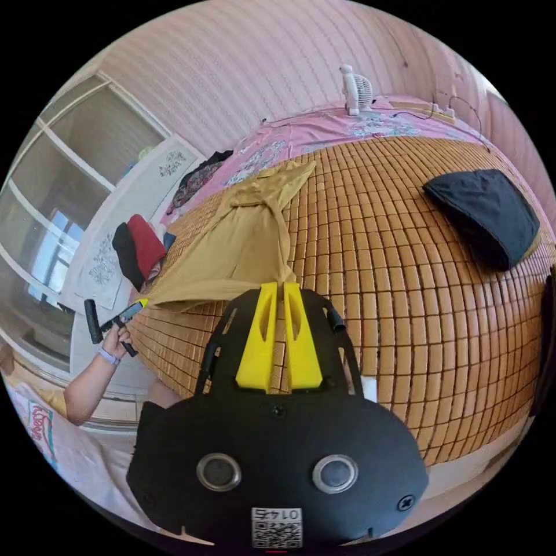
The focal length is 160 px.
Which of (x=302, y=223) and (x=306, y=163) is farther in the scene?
(x=306, y=163)

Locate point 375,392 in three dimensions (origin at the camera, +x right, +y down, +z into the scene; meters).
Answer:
(0.125, 0.140, 0.158)

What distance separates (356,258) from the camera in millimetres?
246

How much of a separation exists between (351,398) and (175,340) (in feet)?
1.609

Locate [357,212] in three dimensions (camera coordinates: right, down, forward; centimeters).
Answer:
(15.6, -13.8, 28.0)

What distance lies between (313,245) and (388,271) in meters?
0.143

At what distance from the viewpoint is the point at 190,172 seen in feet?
3.536

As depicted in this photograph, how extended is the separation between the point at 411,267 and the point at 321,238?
0.167 m

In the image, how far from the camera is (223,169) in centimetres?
85.9

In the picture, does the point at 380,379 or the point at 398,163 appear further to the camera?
the point at 398,163

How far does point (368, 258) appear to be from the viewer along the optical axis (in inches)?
9.27

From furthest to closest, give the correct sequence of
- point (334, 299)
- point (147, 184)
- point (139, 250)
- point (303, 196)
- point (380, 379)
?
point (147, 184) > point (139, 250) > point (303, 196) > point (334, 299) > point (380, 379)

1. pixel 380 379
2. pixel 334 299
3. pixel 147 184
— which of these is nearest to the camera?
pixel 380 379

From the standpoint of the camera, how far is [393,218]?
23.8cm

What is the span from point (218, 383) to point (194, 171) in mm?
1523

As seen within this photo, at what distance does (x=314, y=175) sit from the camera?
39.0cm

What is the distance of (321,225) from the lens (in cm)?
31.2

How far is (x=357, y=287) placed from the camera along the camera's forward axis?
226 millimetres

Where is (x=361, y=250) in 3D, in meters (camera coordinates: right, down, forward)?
(0.137, -0.054, 0.246)

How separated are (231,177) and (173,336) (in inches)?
30.11

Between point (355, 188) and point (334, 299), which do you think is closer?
point (334, 299)

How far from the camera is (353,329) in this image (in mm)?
207

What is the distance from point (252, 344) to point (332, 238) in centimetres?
26.2
